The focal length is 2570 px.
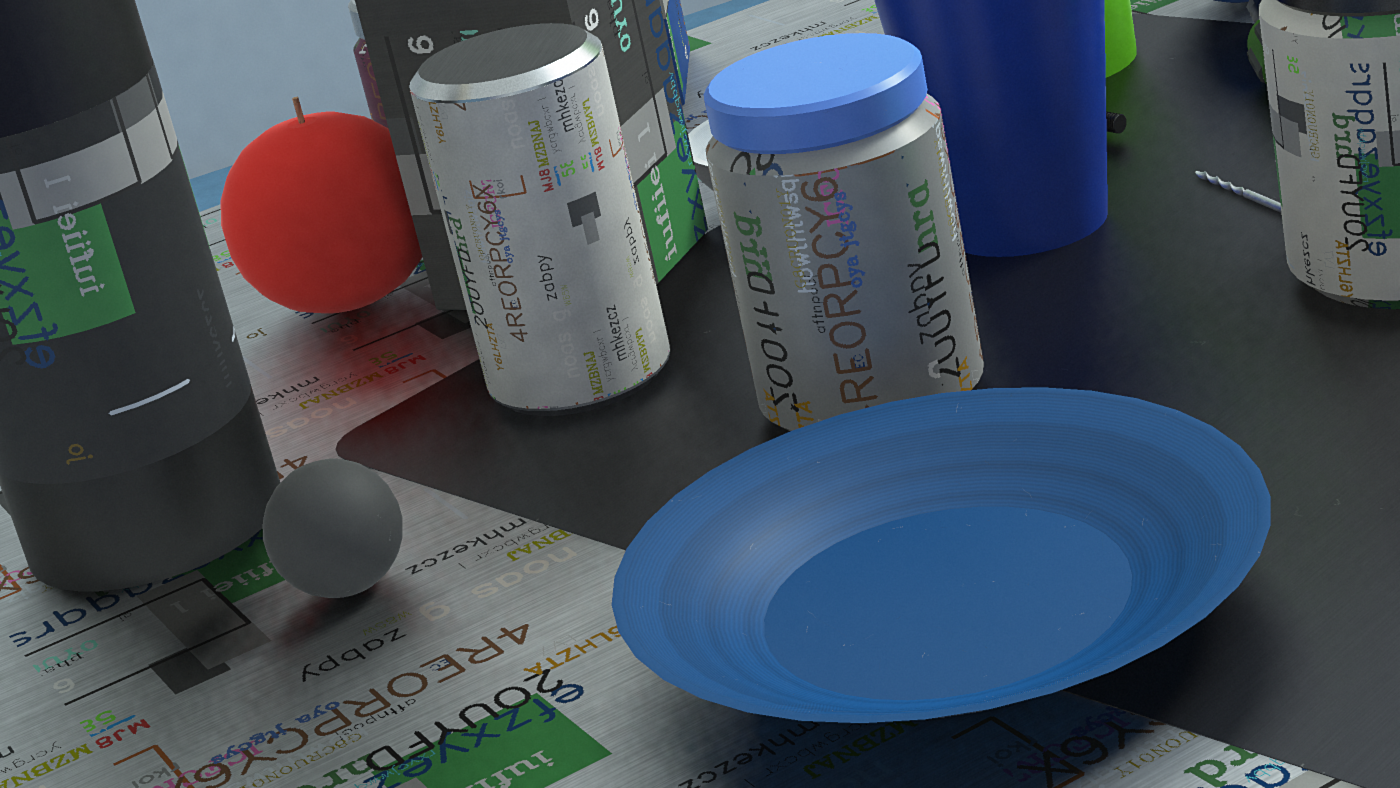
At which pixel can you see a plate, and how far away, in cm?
[941,555], 73.5 cm

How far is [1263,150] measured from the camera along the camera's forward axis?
3.201 ft

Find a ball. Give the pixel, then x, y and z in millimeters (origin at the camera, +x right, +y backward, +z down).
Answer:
[332,528], at (-110, -770, 40)

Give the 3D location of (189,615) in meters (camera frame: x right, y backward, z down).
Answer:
(-0.160, -0.805, 0.069)

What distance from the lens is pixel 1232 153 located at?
979mm

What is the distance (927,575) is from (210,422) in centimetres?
24.8

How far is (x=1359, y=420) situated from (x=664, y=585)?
8.52 inches

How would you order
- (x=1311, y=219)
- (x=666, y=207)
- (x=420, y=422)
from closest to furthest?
(x=1311, y=219)
(x=420, y=422)
(x=666, y=207)

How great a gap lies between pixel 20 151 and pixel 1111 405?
33.4cm

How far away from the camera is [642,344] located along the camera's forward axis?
2.896 feet

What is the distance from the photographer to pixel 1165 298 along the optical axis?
87.2cm

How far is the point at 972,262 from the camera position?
93.4 centimetres

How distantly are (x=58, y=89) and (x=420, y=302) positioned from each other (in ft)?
0.852

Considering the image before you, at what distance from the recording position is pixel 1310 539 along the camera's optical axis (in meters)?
0.710

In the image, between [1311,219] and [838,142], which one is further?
[1311,219]

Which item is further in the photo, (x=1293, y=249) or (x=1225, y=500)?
(x=1293, y=249)

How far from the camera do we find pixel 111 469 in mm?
814

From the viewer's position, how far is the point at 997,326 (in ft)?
2.885

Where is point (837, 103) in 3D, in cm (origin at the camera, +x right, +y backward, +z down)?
(4.1, -77.0, -8.7)
